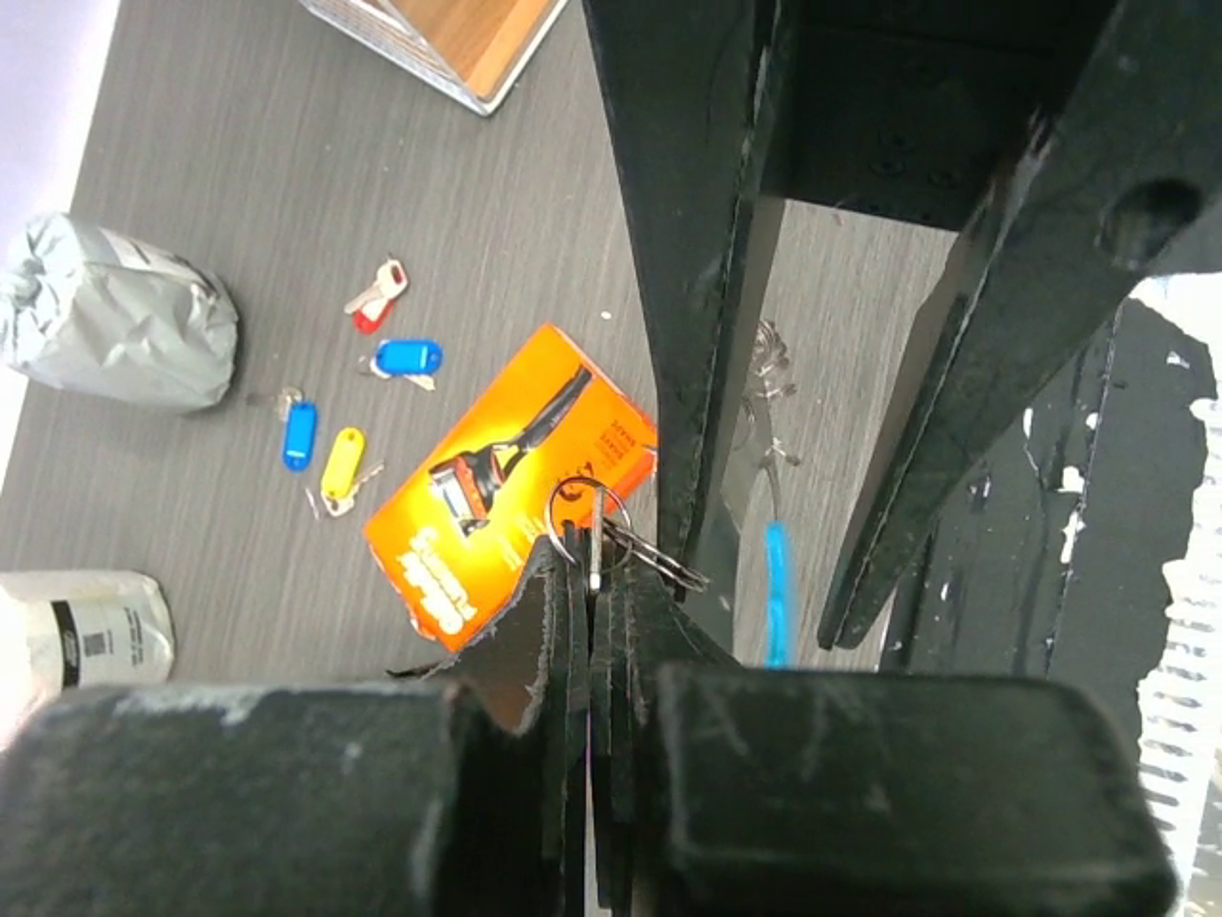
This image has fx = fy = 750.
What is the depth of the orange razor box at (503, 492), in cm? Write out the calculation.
Physical span ≈ 17.9 cm
Opposite edges: (401, 595), (612, 384)
Apparent span = √((612 - 401)² + (595 - 384)²) = 298 px
Distance from the camera = focal length · physical span / apparent span = 750 · 17.9 / 298 = 45.1 cm
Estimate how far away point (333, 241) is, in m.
0.523
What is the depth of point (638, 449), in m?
0.406
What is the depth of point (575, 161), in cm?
46.2
